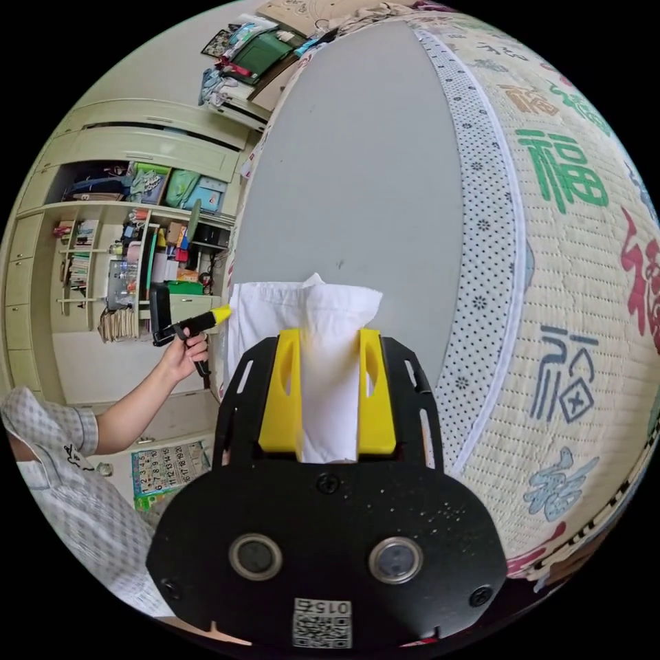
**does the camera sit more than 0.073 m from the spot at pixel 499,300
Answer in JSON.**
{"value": true}

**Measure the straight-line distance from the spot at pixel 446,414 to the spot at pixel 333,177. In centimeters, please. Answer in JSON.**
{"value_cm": 33.8}

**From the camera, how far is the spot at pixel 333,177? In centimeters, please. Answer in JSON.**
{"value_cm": 23.3}

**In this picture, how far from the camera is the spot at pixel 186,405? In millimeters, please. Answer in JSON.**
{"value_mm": 2234}

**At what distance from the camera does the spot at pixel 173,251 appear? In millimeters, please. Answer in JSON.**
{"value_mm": 1723}

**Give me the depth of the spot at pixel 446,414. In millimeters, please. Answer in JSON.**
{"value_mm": 162}

